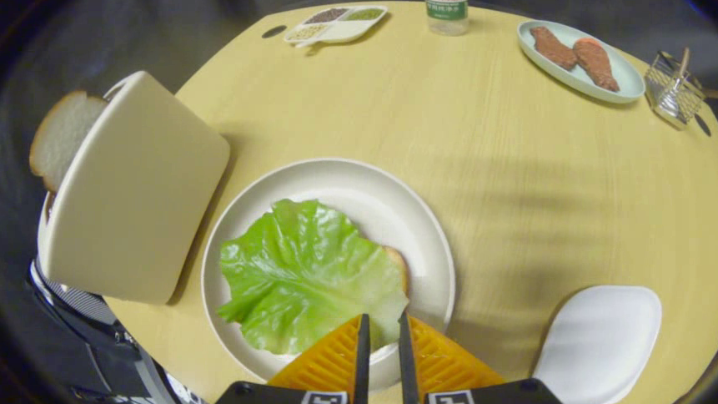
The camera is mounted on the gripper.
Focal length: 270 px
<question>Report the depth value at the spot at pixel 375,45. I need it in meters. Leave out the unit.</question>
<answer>0.347</answer>
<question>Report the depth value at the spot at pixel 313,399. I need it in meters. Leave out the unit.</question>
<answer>0.062</answer>
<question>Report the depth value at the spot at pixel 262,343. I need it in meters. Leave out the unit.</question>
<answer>0.156</answer>
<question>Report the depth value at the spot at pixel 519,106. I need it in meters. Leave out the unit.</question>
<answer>0.247</answer>
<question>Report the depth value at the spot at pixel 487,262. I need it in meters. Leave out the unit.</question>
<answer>0.193</answer>
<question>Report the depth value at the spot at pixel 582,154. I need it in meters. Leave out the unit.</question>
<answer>0.207</answer>
